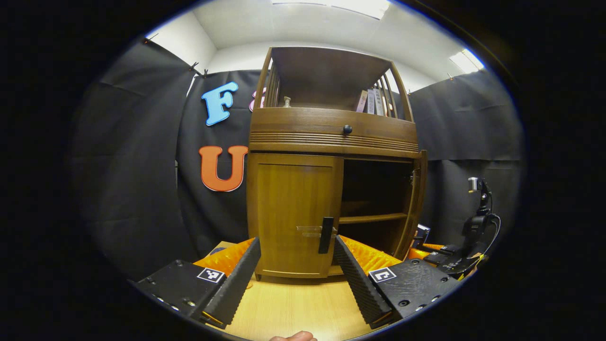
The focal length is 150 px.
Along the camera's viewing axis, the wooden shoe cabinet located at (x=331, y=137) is 39.6 cm out.
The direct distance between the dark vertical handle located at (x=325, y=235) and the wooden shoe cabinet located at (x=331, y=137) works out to 30.5 cm.
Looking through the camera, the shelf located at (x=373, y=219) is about 39.9 cm away.
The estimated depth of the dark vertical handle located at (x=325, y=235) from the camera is 38.3 cm.
